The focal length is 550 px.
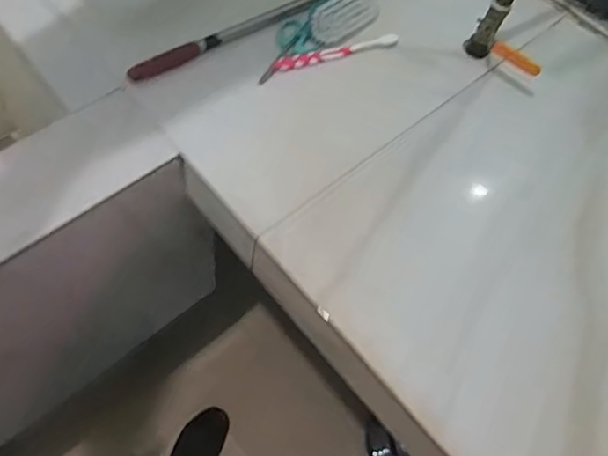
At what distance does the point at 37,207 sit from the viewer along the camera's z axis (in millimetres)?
569

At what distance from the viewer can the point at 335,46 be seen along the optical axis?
0.741 metres

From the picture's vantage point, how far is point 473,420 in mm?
561

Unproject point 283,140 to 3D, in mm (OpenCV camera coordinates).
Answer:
(-27, -110, 680)

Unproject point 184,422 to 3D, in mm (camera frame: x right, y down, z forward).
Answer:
(-300, 478, 1362)

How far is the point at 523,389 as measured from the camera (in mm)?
588

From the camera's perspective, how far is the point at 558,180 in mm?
686

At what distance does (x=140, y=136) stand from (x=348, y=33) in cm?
32.1

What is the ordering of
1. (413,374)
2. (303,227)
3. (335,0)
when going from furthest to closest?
(335,0) → (303,227) → (413,374)

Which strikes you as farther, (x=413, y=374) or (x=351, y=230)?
(x=351, y=230)

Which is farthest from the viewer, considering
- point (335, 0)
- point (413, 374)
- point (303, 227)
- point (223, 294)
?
point (223, 294)

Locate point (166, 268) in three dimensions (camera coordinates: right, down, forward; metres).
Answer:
(-0.230, 0.066, 0.899)

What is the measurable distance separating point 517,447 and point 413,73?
46.4cm

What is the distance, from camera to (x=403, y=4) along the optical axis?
2.639ft

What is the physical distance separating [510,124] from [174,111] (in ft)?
1.403

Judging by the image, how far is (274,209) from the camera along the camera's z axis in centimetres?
63.3

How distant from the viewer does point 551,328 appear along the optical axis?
1.997 feet

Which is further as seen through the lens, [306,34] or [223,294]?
[223,294]

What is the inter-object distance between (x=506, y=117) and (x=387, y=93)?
15.3 centimetres

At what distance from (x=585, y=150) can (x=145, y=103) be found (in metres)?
0.553

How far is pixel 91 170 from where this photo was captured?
60.4 cm

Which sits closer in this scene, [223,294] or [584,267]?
[584,267]

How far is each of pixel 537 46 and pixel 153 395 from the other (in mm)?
1120
